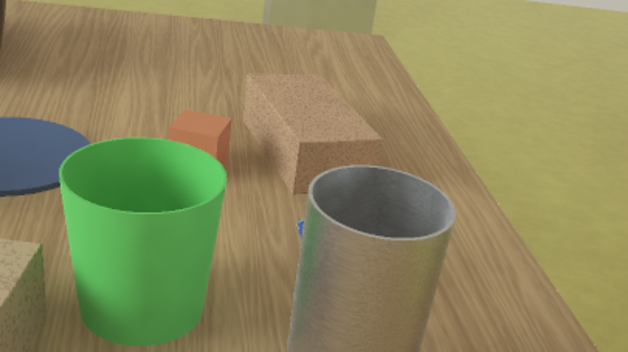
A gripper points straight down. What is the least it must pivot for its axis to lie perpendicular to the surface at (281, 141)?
90 deg

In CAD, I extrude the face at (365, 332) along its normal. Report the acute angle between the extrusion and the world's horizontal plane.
1 deg

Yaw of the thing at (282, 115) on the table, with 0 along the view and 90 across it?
25 deg

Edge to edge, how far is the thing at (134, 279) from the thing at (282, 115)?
12 centimetres

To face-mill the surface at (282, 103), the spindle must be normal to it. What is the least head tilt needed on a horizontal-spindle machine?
89 deg

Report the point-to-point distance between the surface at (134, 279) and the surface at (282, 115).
21 centimetres

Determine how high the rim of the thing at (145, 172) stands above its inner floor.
7 centimetres

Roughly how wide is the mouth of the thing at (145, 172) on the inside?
7 centimetres

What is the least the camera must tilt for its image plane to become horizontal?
63 deg

